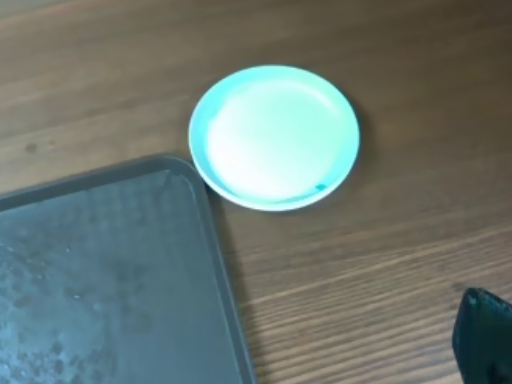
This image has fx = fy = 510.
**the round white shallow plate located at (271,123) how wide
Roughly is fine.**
~19 centimetres

